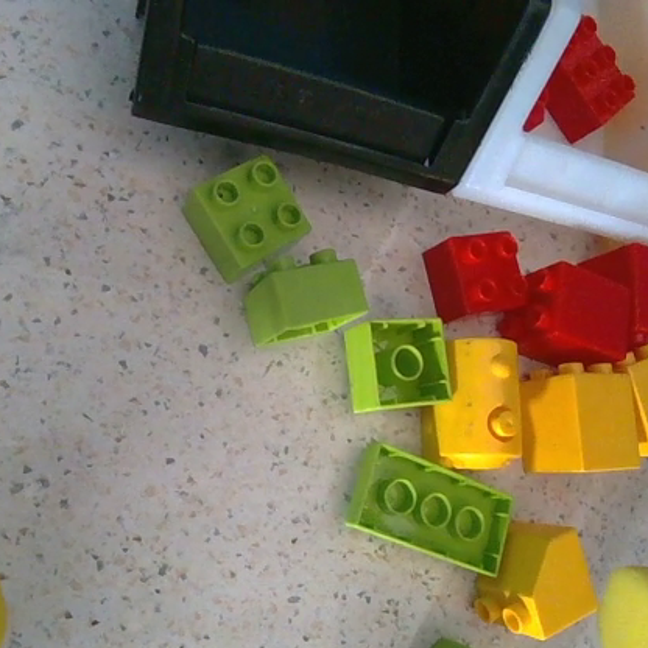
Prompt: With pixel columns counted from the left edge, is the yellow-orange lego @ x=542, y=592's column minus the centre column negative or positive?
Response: Positive.

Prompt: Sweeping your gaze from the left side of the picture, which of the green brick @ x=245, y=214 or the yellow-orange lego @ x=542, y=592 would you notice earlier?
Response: The green brick.

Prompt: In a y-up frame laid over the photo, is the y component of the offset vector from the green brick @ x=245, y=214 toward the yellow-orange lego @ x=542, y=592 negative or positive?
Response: Negative.

